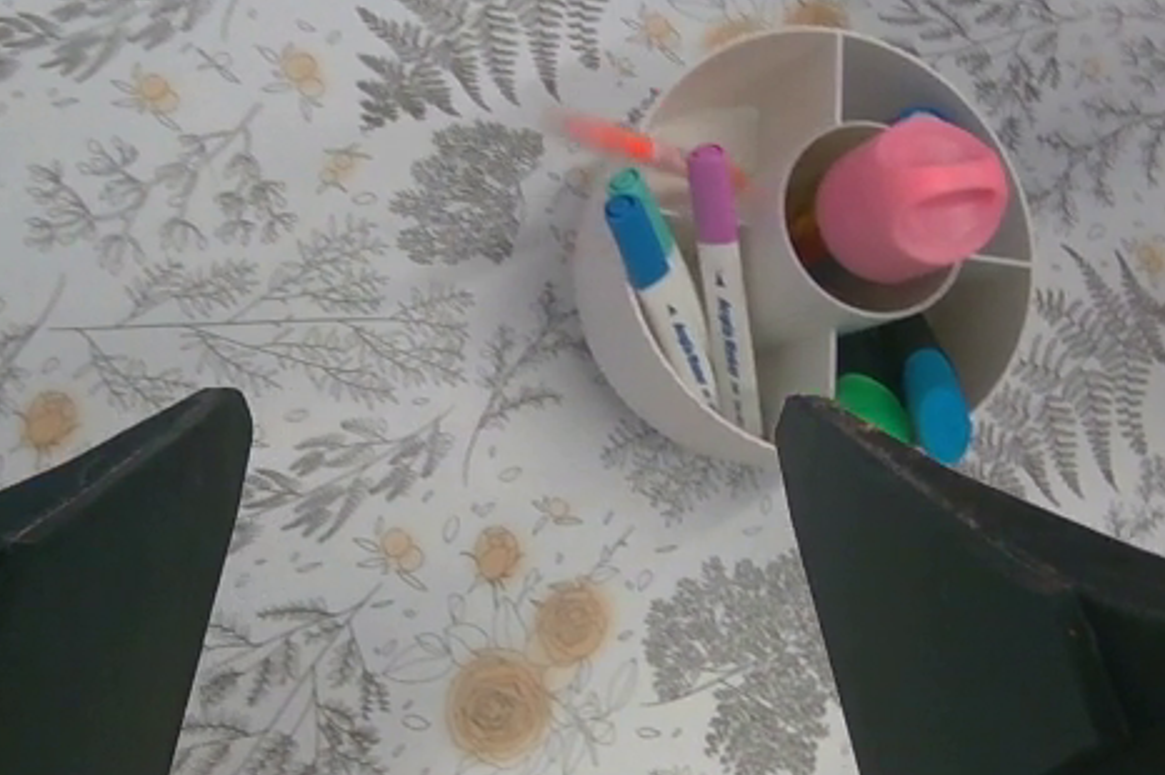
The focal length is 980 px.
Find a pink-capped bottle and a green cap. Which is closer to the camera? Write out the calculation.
Pink-capped bottle: at (916, 201), depth ≈ 26.3 cm
Green cap: at (626, 186), depth ≈ 29.7 cm
Compare the depths: 26.3 < 29.7
Closer: pink-capped bottle
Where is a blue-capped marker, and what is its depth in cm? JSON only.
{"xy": [666, 293], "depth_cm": 30.9}
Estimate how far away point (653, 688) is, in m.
0.379
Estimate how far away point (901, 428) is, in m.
0.311
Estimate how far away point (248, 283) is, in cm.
38.0
